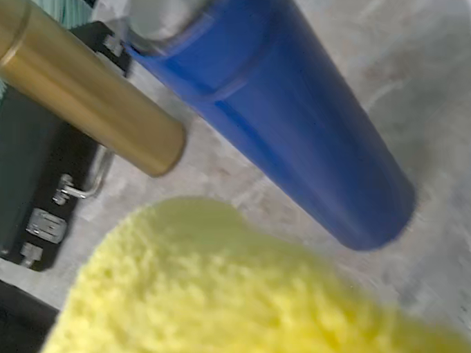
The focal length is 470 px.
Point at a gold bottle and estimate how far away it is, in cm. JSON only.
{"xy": [7, 34], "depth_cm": 36.0}
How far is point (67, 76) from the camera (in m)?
0.401
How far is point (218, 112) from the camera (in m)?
0.210
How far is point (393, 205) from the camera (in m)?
0.309
